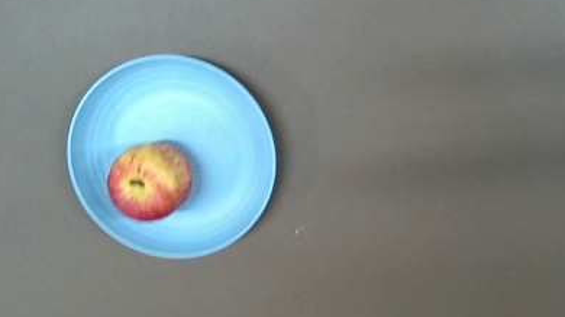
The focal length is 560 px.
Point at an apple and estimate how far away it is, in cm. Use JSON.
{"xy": [149, 178], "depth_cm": 49.8}
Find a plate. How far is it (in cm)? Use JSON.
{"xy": [204, 115], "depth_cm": 54.9}
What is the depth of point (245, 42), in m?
0.537
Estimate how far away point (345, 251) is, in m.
0.592
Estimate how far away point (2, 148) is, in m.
0.554
